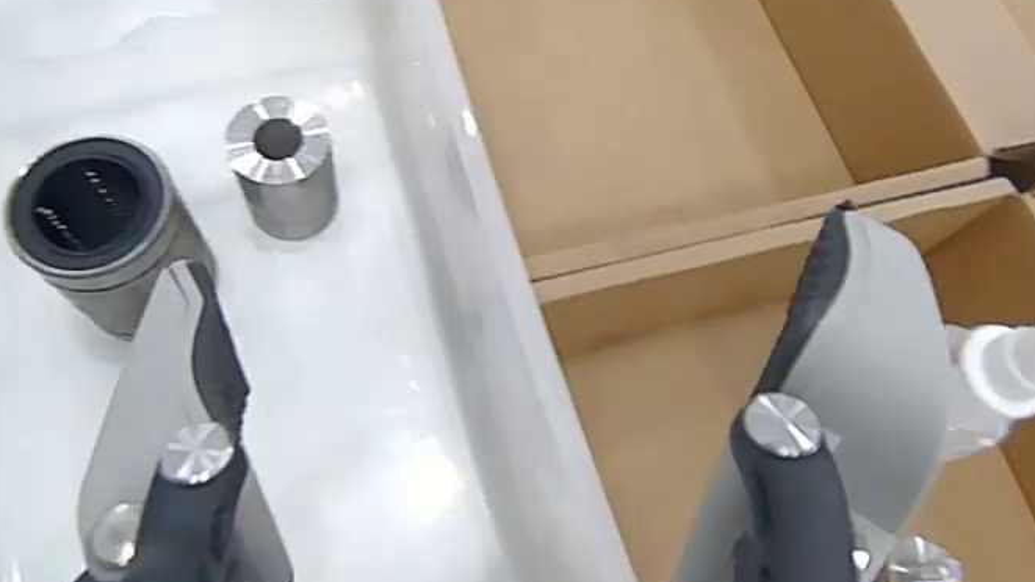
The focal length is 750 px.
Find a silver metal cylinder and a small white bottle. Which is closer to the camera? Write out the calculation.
Silver metal cylinder: pixel (276, 144), depth ≈ 28.4 cm
Small white bottle: pixel (1007, 368), depth ≈ 19.2 cm
Compare the depths: 19.2 < 28.4
Closer to the camera: small white bottle
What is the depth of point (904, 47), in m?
0.319
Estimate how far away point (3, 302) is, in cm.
28.8
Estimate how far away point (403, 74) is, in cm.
29.3
